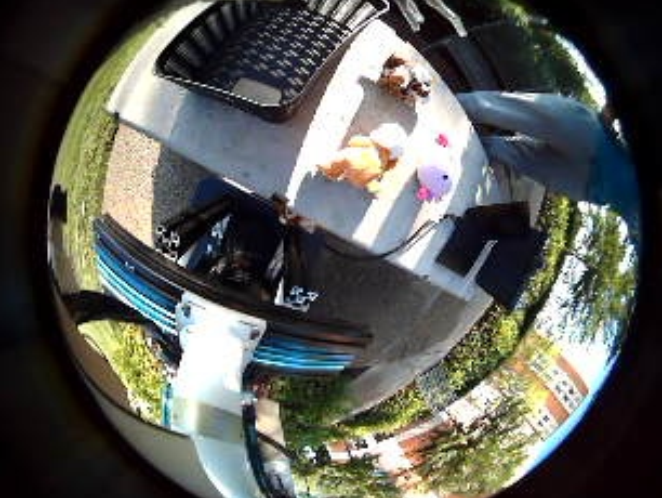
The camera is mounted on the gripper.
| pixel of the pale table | (241,143) |
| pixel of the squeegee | Not in the image |
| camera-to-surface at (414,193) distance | 16 inches |
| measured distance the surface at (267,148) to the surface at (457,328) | 144 inches |
